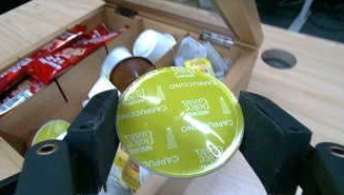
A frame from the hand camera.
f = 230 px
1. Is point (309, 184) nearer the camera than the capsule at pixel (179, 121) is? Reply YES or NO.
YES.
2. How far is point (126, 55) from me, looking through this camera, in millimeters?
Roughly 274 millimeters.
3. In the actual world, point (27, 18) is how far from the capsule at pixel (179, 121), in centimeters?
Roughly 52.3 centimeters.
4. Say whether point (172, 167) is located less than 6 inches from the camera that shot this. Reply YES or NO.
YES.
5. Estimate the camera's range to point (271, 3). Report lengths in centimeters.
Roughly 173.1 centimeters.
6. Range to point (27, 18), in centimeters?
Roughly 46.9 centimeters.
